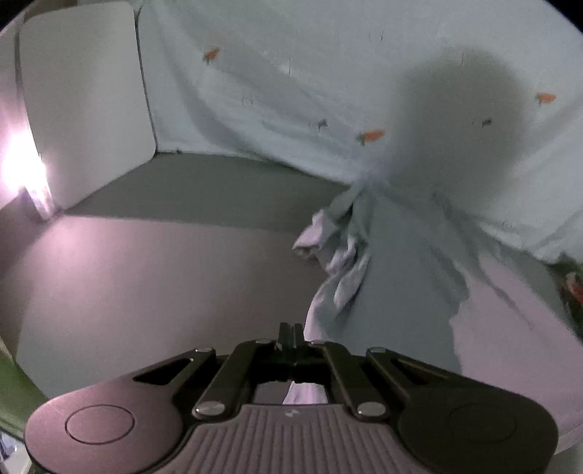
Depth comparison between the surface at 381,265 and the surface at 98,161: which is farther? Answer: The surface at 98,161.
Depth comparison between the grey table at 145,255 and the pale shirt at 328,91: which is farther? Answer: The pale shirt.
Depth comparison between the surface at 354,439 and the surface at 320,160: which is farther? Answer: The surface at 320,160.
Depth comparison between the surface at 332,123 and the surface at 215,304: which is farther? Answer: The surface at 332,123.
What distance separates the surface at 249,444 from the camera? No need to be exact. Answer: 5 centimeters.
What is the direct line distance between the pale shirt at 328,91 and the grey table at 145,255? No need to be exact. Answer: 55 centimeters.
